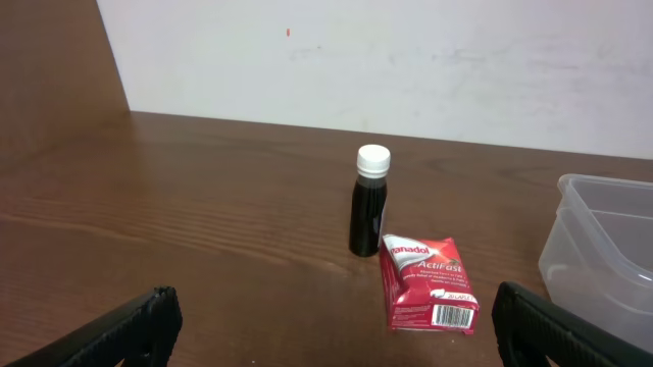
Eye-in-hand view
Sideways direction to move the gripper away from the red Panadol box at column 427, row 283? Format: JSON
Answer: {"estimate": "left"}
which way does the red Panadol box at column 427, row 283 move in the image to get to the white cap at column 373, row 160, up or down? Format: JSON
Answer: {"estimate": "up"}
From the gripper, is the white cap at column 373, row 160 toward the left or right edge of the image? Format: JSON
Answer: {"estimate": "right"}
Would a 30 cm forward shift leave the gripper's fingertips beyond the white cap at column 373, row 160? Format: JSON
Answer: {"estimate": true}
